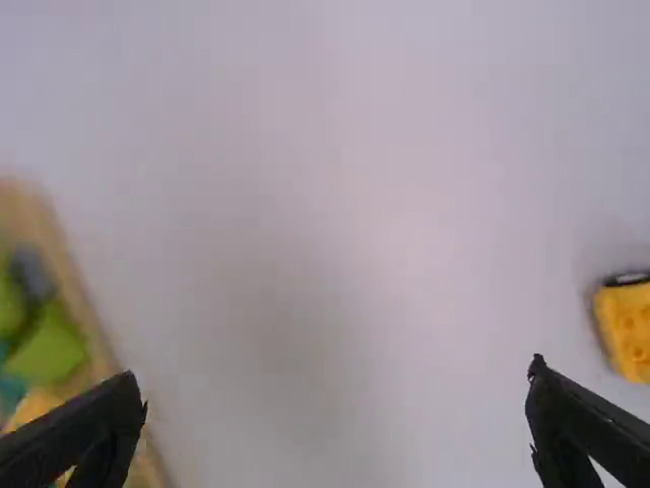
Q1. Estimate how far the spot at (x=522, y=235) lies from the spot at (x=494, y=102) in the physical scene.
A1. roughly 8.8 centimeters

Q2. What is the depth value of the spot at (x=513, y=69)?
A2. roughly 25.6 centimeters

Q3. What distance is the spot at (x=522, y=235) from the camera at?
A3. roughly 24.9 centimeters

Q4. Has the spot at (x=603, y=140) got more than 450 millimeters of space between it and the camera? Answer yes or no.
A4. no

